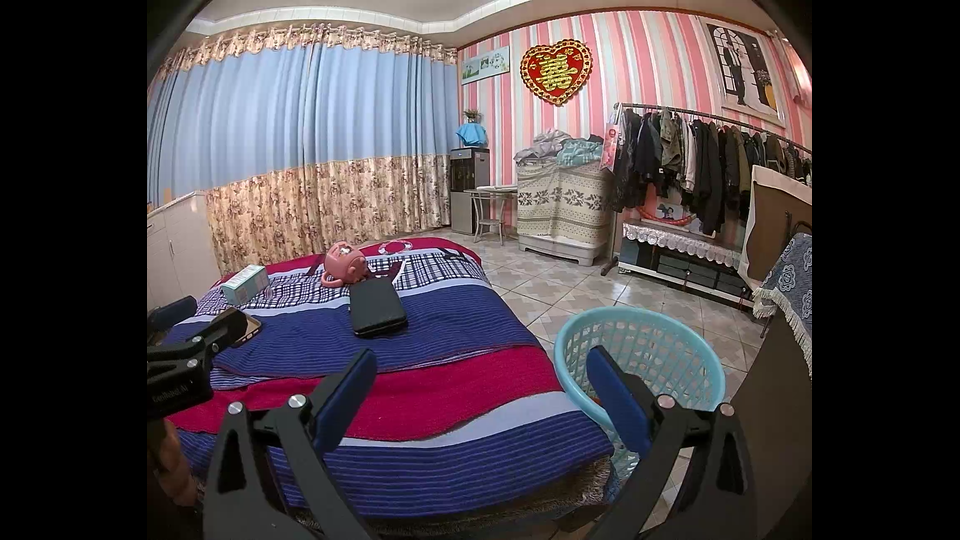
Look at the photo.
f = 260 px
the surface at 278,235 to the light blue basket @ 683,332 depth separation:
153.2 cm
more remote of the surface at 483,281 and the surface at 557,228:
The surface at 557,228
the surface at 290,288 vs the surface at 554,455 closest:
The surface at 554,455
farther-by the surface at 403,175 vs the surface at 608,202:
82.1 cm
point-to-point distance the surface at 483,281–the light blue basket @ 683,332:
36.9 cm
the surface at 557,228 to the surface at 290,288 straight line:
194.5 cm
